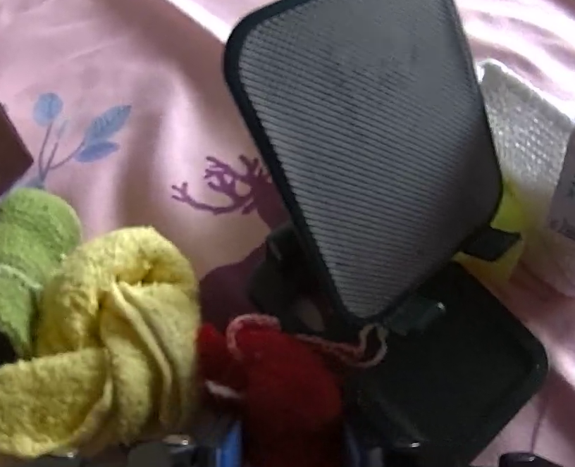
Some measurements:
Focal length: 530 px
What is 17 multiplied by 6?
17 multiplied by 6 is 102.

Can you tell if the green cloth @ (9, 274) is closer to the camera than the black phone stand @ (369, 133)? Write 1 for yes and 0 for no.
0

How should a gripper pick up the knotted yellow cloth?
Pinch a thick fold firmly and lift slowly so that it doesn't snag or drag nearby things along.

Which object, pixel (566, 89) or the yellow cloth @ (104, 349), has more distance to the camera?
pixel (566, 89)

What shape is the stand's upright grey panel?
A rectangle with rounded corners

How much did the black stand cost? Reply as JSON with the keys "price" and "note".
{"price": null, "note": "The photo can't show what the stand cost."}

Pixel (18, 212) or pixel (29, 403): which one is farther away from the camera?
pixel (18, 212)

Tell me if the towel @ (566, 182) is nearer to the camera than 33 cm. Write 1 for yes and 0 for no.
1

